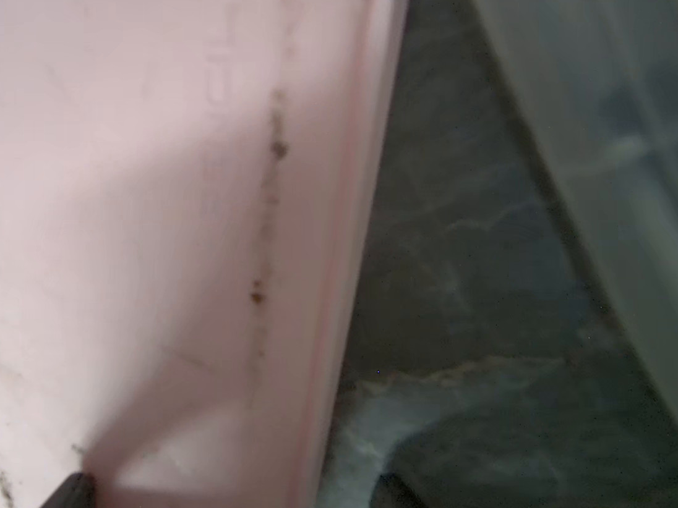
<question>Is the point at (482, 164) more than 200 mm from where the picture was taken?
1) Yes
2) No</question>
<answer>2</answer>
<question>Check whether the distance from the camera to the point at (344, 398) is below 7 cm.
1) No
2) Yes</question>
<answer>1</answer>
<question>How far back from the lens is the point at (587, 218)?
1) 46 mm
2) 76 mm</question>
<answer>2</answer>
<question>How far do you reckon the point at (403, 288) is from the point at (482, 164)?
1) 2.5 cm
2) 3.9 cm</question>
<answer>1</answer>
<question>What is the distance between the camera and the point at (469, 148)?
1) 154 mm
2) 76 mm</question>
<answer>2</answer>
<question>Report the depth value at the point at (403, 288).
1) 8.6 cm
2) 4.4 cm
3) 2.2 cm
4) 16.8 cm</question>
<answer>1</answer>
